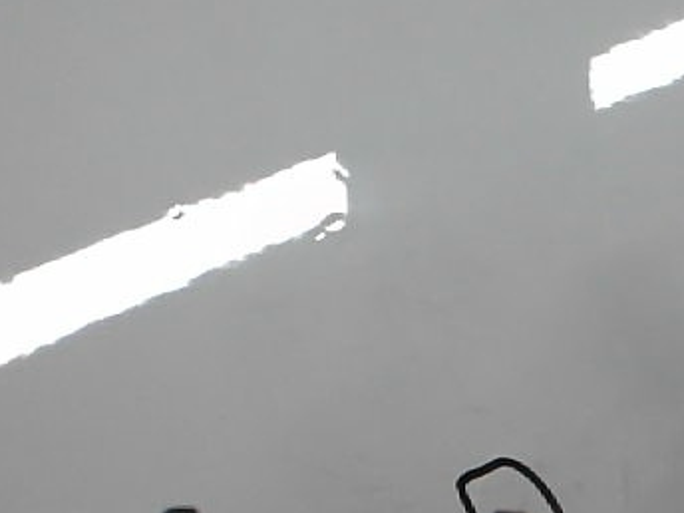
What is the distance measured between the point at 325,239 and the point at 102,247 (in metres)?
0.084

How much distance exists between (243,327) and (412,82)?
0.494 feet

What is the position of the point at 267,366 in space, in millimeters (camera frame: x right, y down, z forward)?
(-26, 39, 345)

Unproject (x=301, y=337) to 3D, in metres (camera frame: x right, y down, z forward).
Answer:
(-0.015, 0.029, 0.355)

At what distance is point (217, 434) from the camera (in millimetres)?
327

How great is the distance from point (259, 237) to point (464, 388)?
0.314ft

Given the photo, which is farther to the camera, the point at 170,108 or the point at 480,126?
the point at 480,126

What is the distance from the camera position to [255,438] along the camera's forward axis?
329mm

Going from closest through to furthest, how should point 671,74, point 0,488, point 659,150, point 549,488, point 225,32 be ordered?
point 0,488 < point 549,488 < point 225,32 < point 659,150 < point 671,74

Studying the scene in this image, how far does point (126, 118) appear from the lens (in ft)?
1.264

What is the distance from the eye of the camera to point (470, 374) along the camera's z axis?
1.199 ft

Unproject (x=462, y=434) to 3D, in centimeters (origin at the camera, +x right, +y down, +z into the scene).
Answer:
(4.3, 6.4, 35.2)

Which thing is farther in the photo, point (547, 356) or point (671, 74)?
point (671, 74)

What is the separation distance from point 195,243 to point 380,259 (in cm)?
7.2

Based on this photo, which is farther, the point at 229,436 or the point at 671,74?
the point at 671,74

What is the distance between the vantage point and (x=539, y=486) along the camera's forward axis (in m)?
0.348

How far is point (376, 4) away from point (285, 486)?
0.238 m

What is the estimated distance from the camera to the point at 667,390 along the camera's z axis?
1.271ft

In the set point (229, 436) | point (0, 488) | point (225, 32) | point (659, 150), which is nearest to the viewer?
point (0, 488)

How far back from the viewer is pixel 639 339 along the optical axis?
0.397 metres

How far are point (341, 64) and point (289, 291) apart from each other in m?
0.120

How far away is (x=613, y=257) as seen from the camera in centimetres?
41.7

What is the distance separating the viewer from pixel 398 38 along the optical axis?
17.77 inches
